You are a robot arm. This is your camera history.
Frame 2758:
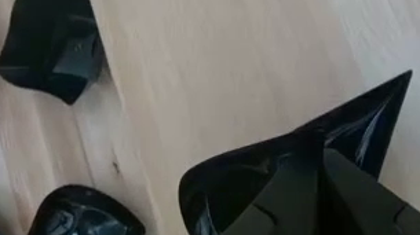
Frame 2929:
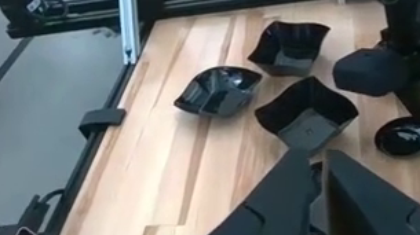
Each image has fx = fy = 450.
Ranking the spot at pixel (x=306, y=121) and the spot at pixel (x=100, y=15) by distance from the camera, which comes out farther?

spot at pixel (x=100, y=15)

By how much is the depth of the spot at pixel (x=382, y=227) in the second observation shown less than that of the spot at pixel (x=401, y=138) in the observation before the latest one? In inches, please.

4

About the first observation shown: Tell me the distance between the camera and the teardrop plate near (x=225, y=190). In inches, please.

5

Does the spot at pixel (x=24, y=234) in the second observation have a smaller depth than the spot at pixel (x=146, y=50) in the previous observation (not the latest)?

no

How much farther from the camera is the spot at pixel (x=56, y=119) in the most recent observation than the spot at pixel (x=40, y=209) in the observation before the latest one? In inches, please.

62

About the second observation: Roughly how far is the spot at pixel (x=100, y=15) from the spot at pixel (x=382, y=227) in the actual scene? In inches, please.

31

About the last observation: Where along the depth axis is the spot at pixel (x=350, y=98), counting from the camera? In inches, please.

20

